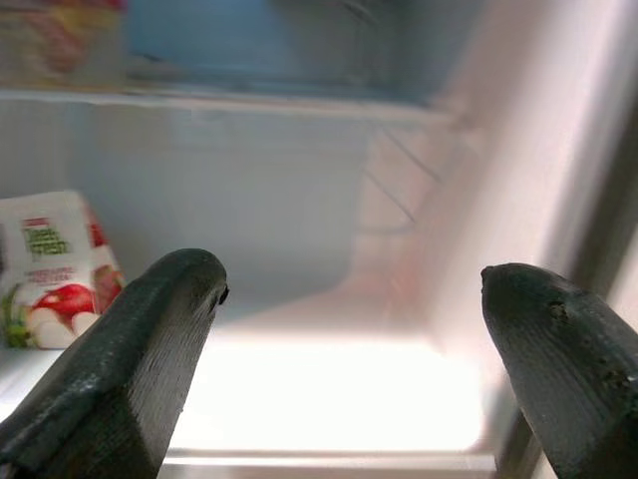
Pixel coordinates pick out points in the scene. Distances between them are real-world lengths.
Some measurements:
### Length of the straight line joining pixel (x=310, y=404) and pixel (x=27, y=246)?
23.6 cm

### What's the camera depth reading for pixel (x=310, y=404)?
27.3 cm

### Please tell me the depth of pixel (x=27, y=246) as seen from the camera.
29.7 cm

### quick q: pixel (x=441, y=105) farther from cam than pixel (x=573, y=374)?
Yes

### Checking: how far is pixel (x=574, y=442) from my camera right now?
6.8 cm

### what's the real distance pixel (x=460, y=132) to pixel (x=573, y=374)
22.9 cm

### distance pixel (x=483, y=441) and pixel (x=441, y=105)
22.7 cm

